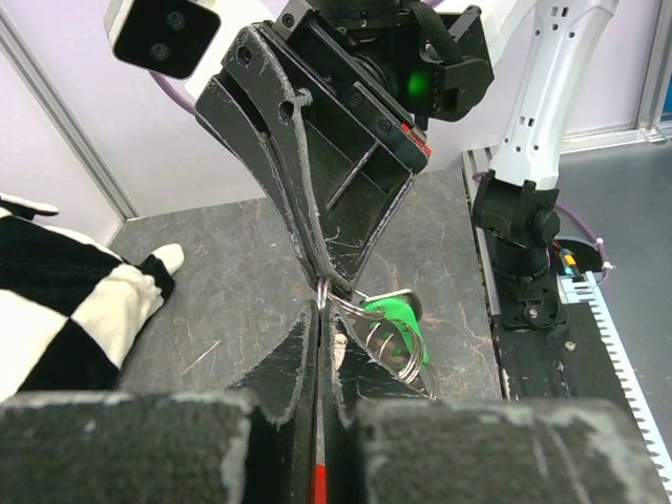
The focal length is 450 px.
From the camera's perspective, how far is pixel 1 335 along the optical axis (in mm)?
492

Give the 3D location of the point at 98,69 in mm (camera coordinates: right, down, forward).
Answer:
(-424, -324, 794)

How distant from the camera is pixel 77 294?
57.8 centimetres

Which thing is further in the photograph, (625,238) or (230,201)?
(230,201)

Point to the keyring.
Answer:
[323,293]

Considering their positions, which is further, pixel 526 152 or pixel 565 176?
pixel 565 176

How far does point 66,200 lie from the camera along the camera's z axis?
856 mm

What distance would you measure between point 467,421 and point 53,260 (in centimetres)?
66.9

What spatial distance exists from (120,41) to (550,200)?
17.67 inches

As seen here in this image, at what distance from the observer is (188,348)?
0.649 metres

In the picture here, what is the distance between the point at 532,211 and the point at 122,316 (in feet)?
1.794

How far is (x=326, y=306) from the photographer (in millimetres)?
142

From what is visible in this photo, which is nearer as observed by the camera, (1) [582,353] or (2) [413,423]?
(2) [413,423]

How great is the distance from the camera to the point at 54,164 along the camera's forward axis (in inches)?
32.93

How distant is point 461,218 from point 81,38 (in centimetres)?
70.4

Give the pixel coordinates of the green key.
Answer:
[394,312]

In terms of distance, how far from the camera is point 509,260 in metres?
0.566

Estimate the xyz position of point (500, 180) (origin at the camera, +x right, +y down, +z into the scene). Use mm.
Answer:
(181, -79, 503)

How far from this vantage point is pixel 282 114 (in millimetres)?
187
